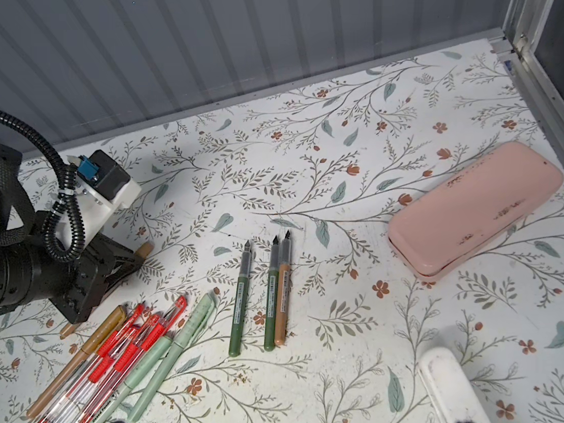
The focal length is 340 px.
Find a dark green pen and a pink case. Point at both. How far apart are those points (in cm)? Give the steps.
Dark green pen: pixel (244, 259), depth ≈ 39.2 cm
Pink case: pixel (468, 210), depth ≈ 32.8 cm
Gap across the image ≈ 22.9 cm
Depth gap = 39.2 - 32.8 = 6.4 cm
Straight-line distance = √(gap across the image² + depth gap²) = √(22.9² + 6.4²) = 23.8 cm
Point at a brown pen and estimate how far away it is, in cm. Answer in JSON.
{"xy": [115, 318], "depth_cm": 39.3}
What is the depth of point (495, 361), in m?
0.293
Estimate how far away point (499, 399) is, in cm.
27.9
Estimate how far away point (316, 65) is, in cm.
53.4
